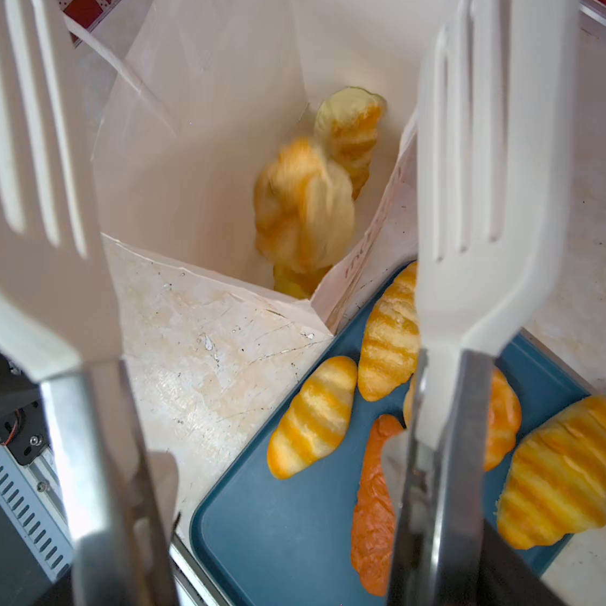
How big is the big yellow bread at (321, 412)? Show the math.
Real span ≈ 13.0 cm
Edges: (282, 479), (353, 360)
Span in pixels = √((353 - 282)² + (479 - 360)²) = 139 px
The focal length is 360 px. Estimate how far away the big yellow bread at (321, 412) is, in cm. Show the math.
Depth = focal length × real span / span in pixels = 360 × 13.0 / 139 = 33.7 cm
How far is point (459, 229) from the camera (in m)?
0.07
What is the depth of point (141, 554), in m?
0.06
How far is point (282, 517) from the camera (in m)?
0.38
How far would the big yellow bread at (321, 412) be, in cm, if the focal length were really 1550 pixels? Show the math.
Depth = focal length × real span / span in pixels = 1550 × 13.0 / 139 = 145.0 cm
